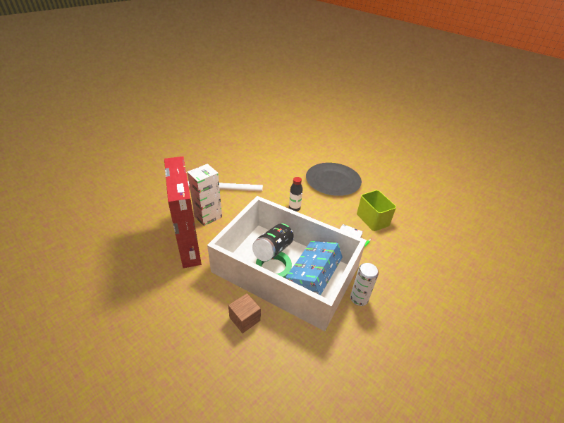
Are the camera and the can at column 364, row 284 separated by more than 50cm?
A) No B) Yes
B

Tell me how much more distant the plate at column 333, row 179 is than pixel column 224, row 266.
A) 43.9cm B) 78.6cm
A

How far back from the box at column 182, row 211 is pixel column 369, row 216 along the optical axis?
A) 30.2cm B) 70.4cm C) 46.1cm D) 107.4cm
A

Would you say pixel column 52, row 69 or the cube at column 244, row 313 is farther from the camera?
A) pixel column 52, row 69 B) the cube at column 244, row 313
A

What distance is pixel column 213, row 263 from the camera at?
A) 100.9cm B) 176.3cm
A

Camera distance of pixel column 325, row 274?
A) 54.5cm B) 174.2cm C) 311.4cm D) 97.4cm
D

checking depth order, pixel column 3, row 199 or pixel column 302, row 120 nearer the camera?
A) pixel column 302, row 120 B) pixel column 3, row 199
B

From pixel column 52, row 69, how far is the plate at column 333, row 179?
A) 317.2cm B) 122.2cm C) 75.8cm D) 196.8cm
D

